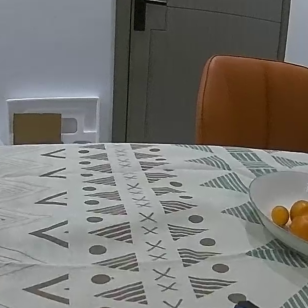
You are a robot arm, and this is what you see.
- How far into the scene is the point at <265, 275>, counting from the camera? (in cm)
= 36.1
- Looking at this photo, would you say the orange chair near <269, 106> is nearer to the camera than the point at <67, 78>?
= Yep.
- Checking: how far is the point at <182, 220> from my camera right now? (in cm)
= 44.8
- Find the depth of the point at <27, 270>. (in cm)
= 33.6
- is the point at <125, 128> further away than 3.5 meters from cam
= Nope.
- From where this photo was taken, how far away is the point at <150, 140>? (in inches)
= 76.1
